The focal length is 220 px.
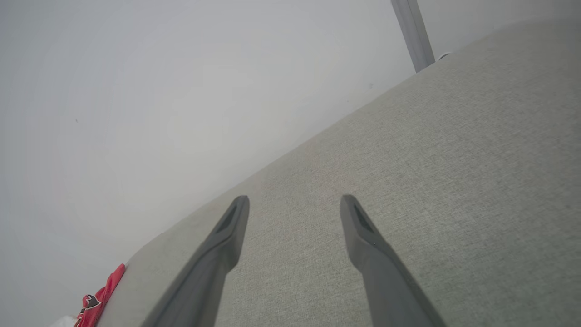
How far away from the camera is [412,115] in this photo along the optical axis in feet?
0.96

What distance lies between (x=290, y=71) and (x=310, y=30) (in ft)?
0.32

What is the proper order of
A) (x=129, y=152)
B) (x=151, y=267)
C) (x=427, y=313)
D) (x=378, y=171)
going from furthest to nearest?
1. (x=129, y=152)
2. (x=151, y=267)
3. (x=378, y=171)
4. (x=427, y=313)

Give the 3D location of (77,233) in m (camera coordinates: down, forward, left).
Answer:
(0.250, 0.762, 0.748)

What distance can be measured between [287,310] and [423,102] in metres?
0.30

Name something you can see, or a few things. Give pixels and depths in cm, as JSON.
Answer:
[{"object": "garment", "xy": [97, 299], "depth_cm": 49.5}]

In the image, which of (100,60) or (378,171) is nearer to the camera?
(378,171)

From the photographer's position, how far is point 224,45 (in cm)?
48.8

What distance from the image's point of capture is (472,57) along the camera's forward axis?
12.56 inches

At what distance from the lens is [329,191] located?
28.0 centimetres

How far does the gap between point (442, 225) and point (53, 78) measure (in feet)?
2.63

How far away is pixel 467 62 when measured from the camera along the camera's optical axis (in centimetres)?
31.4

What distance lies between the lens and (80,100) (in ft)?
1.76

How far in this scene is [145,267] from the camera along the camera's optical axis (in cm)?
51.4

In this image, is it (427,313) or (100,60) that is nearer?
(427,313)

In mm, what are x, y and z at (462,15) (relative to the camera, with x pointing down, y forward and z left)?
(-339, 493, -398)

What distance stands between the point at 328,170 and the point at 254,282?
16.8cm

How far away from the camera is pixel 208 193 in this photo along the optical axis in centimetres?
70.2
